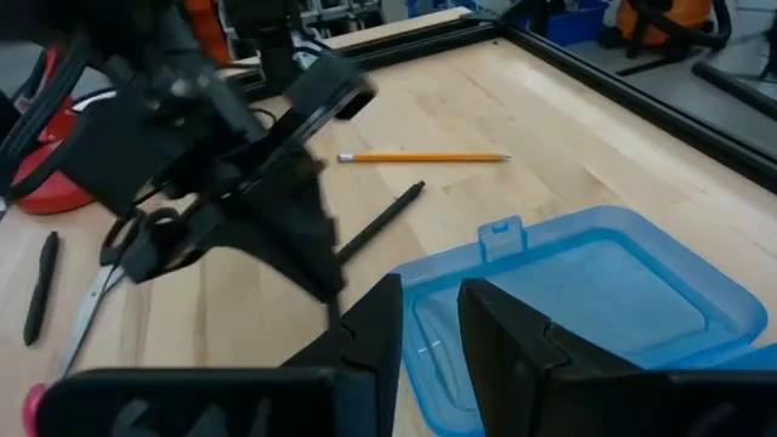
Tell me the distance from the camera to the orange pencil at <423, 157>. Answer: Approximately 42.8 centimetres.
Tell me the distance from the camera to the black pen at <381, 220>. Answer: Approximately 36.5 centimetres.
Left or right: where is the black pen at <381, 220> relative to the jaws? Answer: Left.
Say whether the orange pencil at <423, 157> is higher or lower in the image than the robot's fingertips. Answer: Higher.
